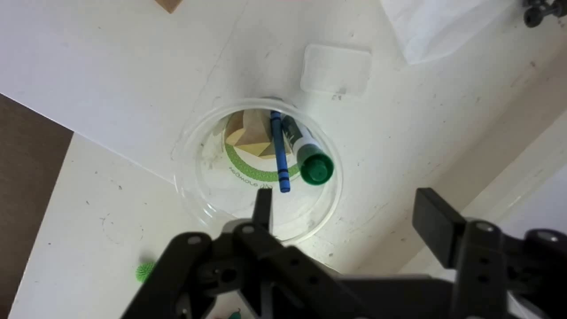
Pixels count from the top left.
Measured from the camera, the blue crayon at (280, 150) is 248 millimeters away.
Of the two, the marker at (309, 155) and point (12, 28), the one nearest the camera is the marker at (309, 155).
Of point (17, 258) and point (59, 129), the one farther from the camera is point (17, 258).
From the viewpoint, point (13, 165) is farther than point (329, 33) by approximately 1185 millimeters.
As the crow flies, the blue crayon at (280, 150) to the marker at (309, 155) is 78 millimeters.
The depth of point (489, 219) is 258 millimeters.
